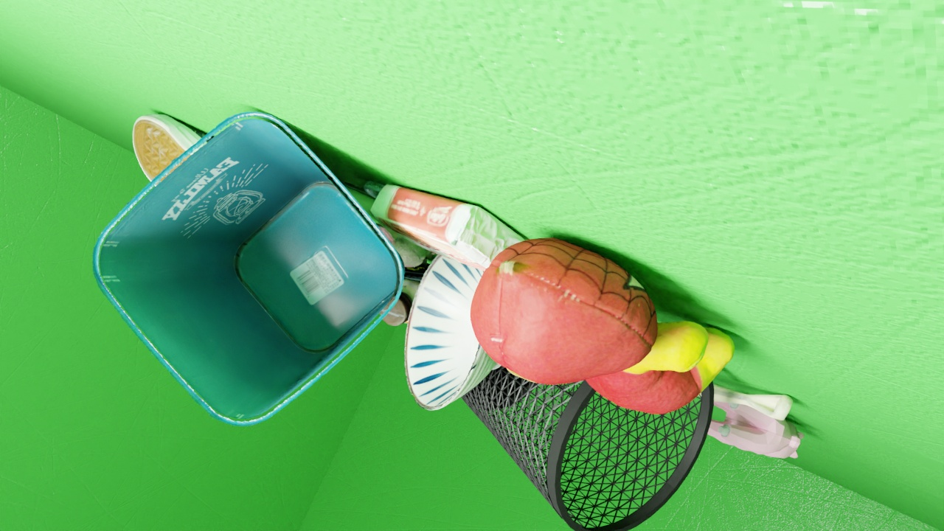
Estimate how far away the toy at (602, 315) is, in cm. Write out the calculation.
Opposite edges: (481, 277), (706, 388)
Actual span ~ 18.2 cm
Apparent span = sqrt((706 - 481)**2 + (388 - 277)**2) = 251 px
Focal length ~ 680 px
Depth = focal length * actual span / apparent span = 680 * 18.2 / 251 = 49.3 cm
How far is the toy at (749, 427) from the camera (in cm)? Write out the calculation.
Opposite edges: (712, 420), (799, 446)
Actual span ~ 12.1 cm
Apparent span = sqrt((799 - 712)**2 + (446 - 420)**2) = 91 px
Depth = focal length * actual span / apparent span = 680 * 12.1 / 91 = 90.4 cm
